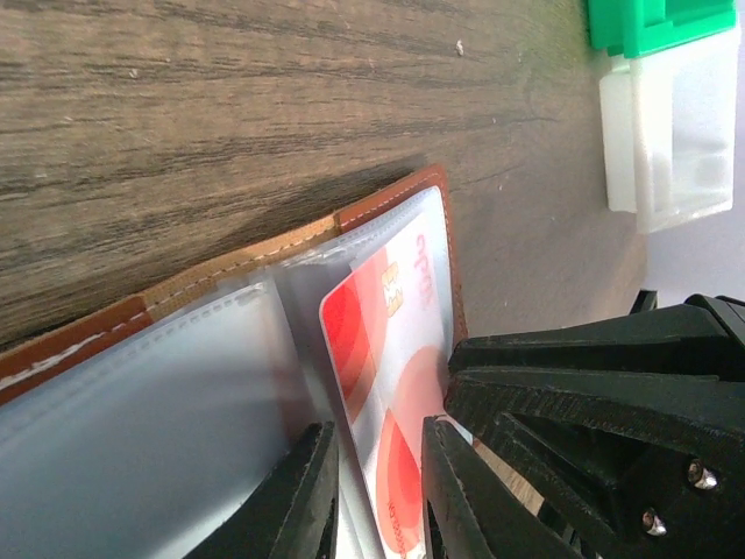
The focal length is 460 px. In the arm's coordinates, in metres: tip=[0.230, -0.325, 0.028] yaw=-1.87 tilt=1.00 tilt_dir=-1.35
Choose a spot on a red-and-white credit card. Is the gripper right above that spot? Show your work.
Red-and-white credit card: pixel (381, 319)
Spot straight below the gripper: (354, 443)
Gap right in the picture ≈ 0.009 m
Gap up in the picture ≈ 0.027 m
Picture right, in the arm's axes = (cos(yaw), sin(yaw)) = (cos(-1.87), sin(-1.87)) = (-0.295, -0.956)
Picture up, in the arm's axes = (-sin(yaw), cos(yaw)) = (0.956, -0.295)
Move = gap right · picture right + gap up · picture up = 0.009 · (-0.295, -0.956) + 0.027 · (0.956, -0.295) = (0.023, -0.017) m
New position = tip + move = (0.230, -0.325) + (0.023, -0.017) = (0.253, -0.342) m
Length of the move = √(0.023² + (-0.017)²) = 0.029 m
Lined up (within 0.02 m)? 0.029 ≥ 0.02, so no
